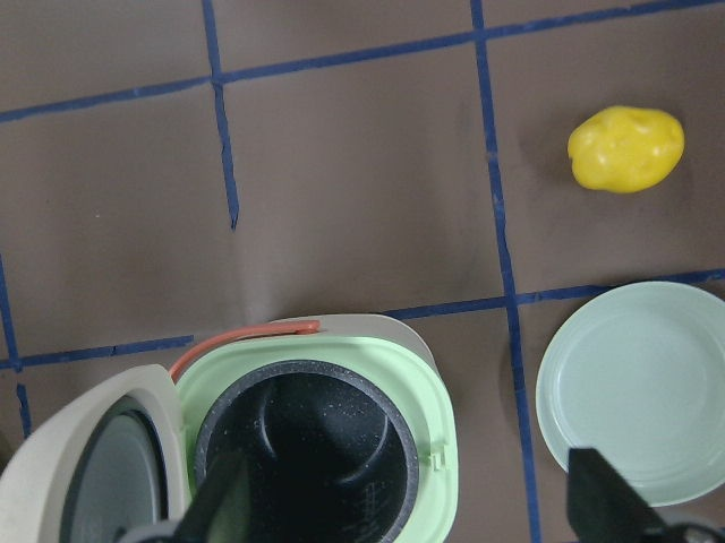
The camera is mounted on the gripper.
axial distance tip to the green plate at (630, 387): 31 cm
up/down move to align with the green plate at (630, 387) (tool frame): Down 8 cm
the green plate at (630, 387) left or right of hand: Right
